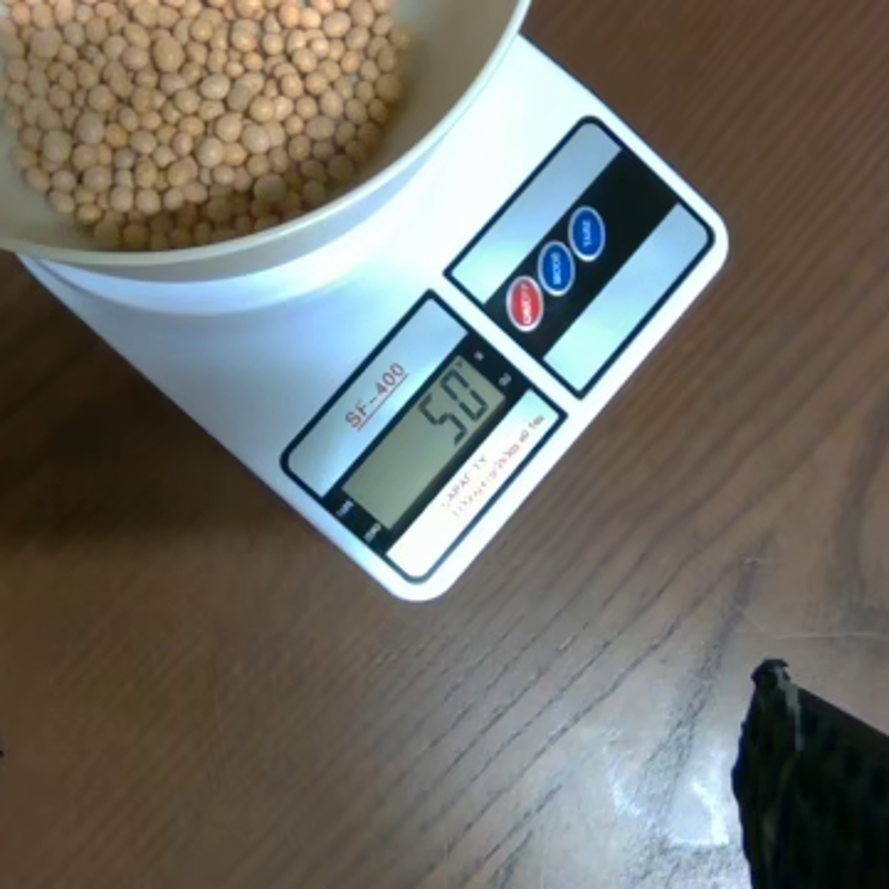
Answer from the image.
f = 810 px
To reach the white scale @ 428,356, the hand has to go right.
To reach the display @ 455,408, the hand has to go right.
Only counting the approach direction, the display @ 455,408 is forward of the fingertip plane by 148 millimetres.
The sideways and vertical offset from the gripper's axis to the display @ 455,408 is 25 millimetres right and 23 millimetres down.
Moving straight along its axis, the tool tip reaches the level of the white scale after 155 millimetres.
